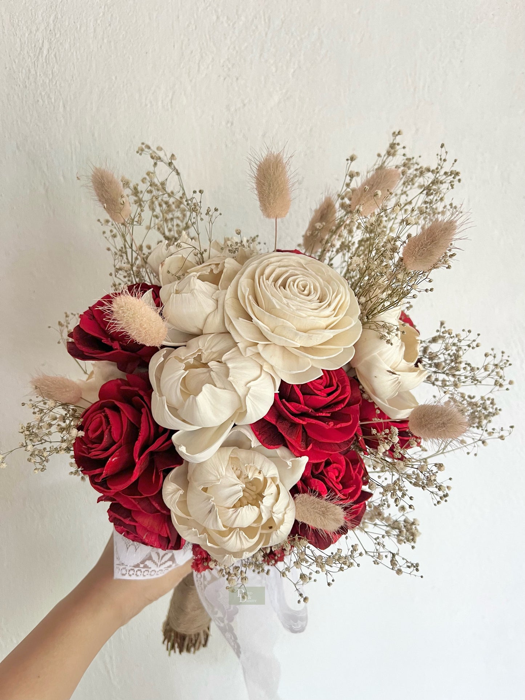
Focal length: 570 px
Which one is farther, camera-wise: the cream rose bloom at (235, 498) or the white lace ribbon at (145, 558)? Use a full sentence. In terms of distance to the camera, between the cream rose bloom at (235, 498) and the white lace ribbon at (145, 558) the larger belongs to the white lace ribbon.
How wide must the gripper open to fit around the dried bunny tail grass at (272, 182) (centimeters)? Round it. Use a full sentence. For the dried bunny tail grass at (272, 182), the width is 2cm.
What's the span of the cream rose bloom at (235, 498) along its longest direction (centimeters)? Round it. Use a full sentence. In the real world, the longest dimension of the cream rose bloom at (235, 498) is about 8cm.
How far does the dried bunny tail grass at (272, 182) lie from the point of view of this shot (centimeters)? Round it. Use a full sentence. Looking through the camera, the dried bunny tail grass at (272, 182) is about 35cm away.
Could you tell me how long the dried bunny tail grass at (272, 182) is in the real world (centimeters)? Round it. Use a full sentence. From one end to the other, the dried bunny tail grass at (272, 182) is roughly 4cm.
